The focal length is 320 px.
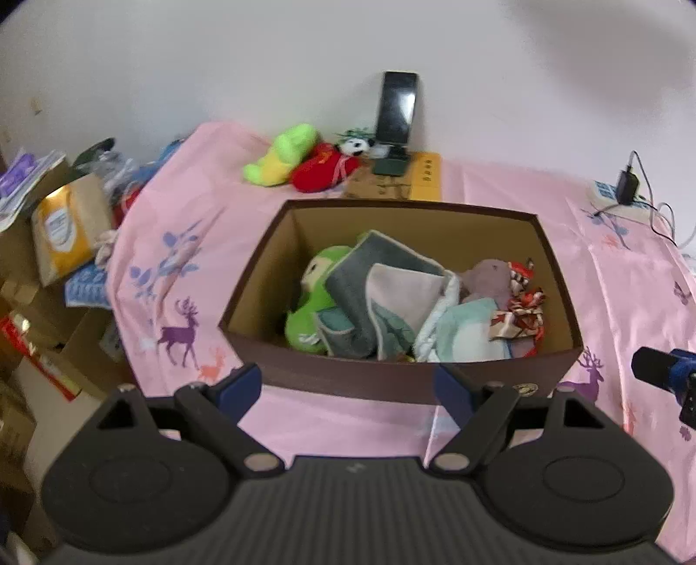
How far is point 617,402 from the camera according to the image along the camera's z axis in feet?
0.903

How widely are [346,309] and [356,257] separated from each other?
0.063 meters

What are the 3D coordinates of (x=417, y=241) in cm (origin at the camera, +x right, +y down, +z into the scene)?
(7.5, -6.1, 41.0)

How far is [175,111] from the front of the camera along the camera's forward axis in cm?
70.3

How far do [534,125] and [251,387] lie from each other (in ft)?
2.381

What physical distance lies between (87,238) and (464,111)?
2.845ft

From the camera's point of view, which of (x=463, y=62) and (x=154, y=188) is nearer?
(x=463, y=62)

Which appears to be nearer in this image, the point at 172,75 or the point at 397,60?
the point at 397,60

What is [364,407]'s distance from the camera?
0.315 metres

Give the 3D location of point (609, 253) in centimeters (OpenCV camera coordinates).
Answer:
(44.1, -6.2, 44.3)

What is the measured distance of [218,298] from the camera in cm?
45.3

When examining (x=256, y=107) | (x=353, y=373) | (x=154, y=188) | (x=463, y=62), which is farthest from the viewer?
(x=256, y=107)

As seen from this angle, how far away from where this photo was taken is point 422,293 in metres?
0.311

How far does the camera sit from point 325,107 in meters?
0.652

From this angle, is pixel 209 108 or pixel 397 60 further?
pixel 209 108

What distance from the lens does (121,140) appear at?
31.21 inches

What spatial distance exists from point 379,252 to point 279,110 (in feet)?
1.809

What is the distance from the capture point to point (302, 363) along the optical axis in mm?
257

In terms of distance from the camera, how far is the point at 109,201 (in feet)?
1.914

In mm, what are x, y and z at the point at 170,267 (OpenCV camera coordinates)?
(-319, -36, 484)

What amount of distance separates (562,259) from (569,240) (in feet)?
0.203

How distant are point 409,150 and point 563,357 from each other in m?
0.606

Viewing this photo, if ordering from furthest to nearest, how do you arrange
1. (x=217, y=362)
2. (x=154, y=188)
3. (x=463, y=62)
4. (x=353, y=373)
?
1. (x=154, y=188)
2. (x=463, y=62)
3. (x=217, y=362)
4. (x=353, y=373)
